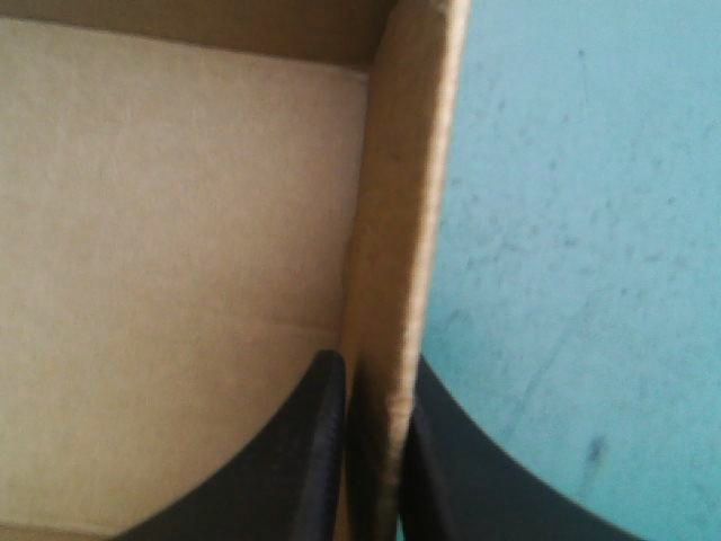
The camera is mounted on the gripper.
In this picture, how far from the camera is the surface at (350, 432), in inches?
The surface at (350, 432) sits about 4.9 inches away.
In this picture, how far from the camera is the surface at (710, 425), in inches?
The surface at (710, 425) sits about 7.6 inches away.
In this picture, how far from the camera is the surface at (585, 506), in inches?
The surface at (585, 506) sits about 7.6 inches away.
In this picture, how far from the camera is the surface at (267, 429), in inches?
The surface at (267, 429) sits about 3.4 inches away.
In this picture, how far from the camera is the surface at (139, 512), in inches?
The surface at (139, 512) sits about 7.3 inches away.
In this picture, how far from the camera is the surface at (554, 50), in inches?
The surface at (554, 50) sits about 7.7 inches away.
